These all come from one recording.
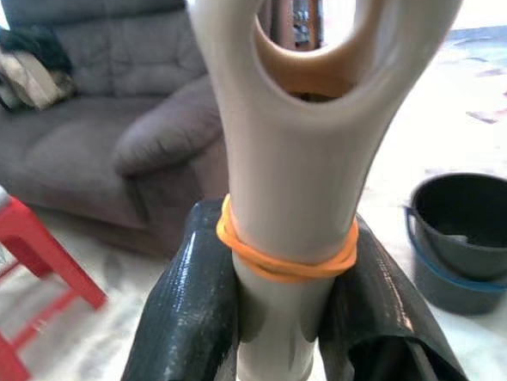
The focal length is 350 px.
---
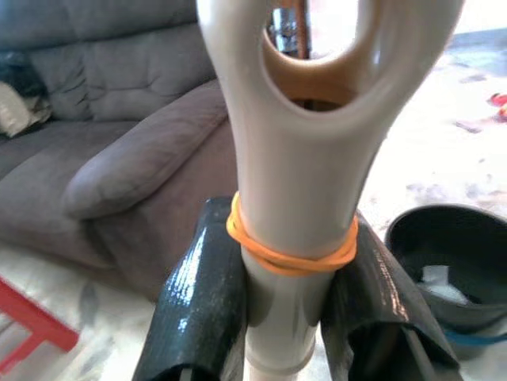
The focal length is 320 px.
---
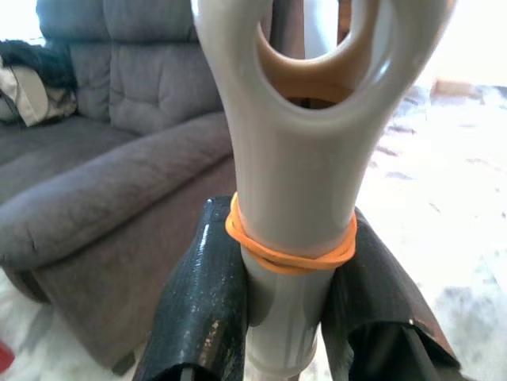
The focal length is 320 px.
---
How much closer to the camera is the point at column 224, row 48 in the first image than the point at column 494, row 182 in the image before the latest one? 114.1 centimetres
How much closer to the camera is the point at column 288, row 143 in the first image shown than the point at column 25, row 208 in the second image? 87.3 centimetres
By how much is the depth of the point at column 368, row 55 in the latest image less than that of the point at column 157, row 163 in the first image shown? 78.0 centimetres
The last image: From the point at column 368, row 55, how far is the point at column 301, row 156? ~2.6 centimetres
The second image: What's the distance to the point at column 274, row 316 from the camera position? ~7.3 centimetres
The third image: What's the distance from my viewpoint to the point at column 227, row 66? ~6.6 centimetres
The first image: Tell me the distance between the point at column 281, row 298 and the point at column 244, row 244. ~1.3 centimetres
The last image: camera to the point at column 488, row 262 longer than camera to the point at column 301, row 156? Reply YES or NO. YES
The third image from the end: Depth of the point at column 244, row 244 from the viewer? ~6.0 centimetres
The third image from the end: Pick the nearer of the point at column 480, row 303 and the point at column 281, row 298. the point at column 281, row 298
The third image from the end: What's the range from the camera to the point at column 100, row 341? ~99.5 centimetres
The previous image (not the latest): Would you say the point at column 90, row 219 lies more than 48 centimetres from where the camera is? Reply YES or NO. YES
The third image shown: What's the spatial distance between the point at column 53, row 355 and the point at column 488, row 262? ~135.9 centimetres
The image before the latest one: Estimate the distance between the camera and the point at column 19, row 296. ~87.6 centimetres
